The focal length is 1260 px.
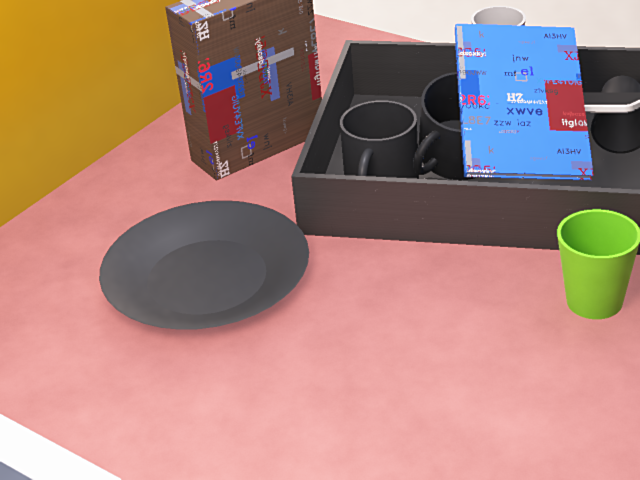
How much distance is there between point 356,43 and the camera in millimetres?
1533

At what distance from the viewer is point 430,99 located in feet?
4.577

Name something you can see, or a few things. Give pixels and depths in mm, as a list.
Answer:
- mug [379,151]: 1348 mm

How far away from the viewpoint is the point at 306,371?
117.7cm

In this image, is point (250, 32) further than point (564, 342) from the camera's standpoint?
Yes

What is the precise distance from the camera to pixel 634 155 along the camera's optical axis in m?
1.417

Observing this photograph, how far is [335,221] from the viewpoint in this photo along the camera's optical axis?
52.42 inches

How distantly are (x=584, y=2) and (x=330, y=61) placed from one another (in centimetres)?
173.3

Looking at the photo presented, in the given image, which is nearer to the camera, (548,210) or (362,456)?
(362,456)

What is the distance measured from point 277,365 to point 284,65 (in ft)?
1.306

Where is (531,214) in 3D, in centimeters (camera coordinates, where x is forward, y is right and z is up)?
(127.5, 21.4, 2.6)

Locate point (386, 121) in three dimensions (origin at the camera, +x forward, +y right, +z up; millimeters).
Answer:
(1418, 75, 133)

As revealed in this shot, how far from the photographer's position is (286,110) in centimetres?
146.2

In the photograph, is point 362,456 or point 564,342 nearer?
point 362,456

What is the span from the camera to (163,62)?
1718 millimetres

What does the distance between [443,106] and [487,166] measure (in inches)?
5.76

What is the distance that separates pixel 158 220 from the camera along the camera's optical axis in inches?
53.48

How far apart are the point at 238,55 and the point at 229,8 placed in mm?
57
